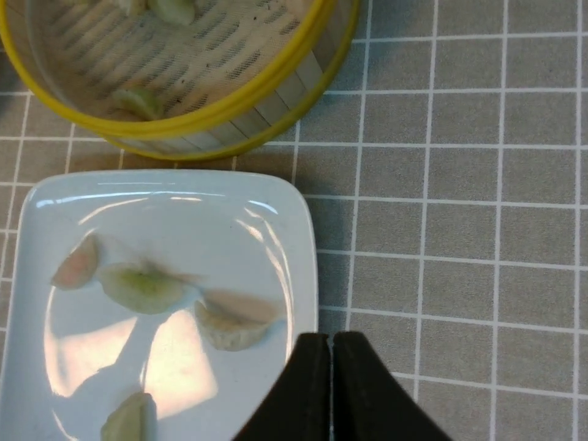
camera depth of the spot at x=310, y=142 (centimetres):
41.1
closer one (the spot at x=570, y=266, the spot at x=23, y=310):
spot at x=570, y=266
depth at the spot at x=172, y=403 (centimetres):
39.5
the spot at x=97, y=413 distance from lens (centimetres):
41.2
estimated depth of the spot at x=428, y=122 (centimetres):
39.0
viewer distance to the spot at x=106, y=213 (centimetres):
43.4
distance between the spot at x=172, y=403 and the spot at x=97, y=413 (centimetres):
6.2
